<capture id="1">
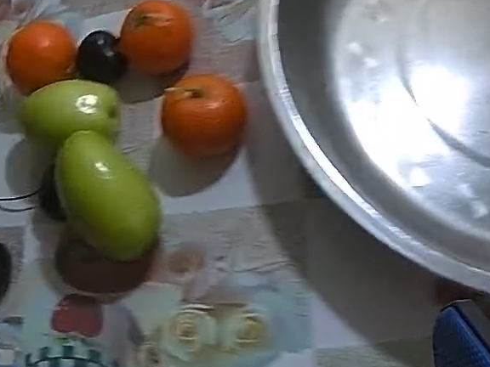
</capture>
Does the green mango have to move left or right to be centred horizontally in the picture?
right

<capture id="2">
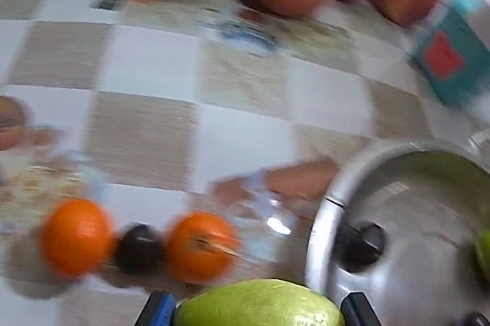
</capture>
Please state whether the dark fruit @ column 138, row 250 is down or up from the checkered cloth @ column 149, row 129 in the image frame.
down

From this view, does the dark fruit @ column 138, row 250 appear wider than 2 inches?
Nope.

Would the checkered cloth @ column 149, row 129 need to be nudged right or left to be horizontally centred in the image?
right

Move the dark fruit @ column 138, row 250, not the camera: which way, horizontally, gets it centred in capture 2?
right

